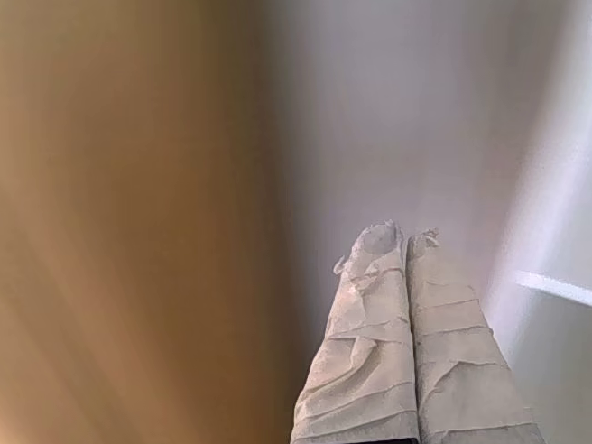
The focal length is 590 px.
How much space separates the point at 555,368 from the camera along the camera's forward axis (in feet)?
2.90

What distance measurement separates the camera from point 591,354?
89.4cm

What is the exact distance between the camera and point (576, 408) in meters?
0.84

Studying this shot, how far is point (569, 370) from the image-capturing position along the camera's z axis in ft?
2.89

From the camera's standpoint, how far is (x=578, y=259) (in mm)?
488
